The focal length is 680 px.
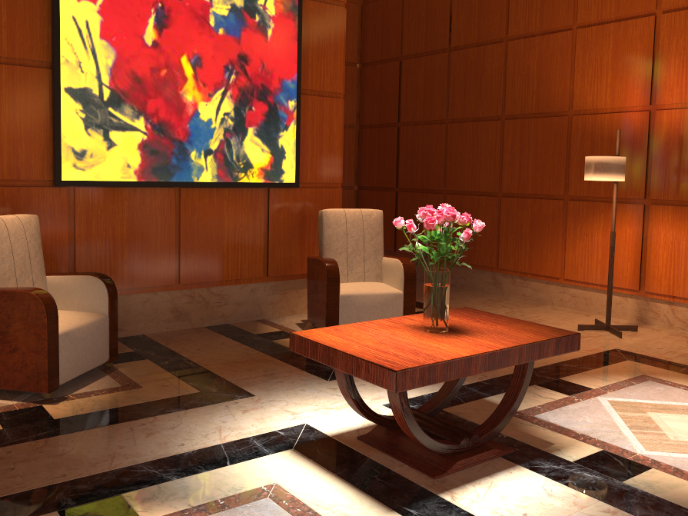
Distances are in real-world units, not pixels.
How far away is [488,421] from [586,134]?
3979 millimetres

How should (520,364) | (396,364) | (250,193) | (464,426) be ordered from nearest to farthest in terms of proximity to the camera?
(396,364), (520,364), (464,426), (250,193)

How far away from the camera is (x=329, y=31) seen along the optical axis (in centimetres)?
587

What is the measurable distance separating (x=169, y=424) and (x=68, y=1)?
9.66 feet

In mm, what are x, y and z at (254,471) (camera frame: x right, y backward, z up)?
(-376, -2900, -898)

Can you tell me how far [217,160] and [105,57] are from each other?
1.12 m

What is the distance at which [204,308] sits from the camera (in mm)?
5488

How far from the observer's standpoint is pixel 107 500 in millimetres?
2613

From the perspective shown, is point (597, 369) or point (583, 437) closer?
point (583, 437)

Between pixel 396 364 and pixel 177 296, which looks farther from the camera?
pixel 177 296

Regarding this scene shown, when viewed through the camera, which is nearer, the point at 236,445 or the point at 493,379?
the point at 236,445

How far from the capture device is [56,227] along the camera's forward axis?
4.67 metres

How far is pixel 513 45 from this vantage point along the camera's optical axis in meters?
6.91

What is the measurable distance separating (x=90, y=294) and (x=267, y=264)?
184 cm

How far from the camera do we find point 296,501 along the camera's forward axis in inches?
104

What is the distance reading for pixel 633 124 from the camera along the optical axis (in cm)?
597

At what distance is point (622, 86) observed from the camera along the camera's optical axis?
602cm

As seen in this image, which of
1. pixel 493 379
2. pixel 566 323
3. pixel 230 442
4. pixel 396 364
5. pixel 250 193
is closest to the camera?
pixel 396 364

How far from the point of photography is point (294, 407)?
3685mm

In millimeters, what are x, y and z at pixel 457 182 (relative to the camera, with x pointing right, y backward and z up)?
(1273, -7634, 845)

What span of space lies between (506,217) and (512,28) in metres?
1.93

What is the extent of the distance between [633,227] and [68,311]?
4.67 meters

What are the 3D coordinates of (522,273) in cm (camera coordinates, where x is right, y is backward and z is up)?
(183, -704, -15)
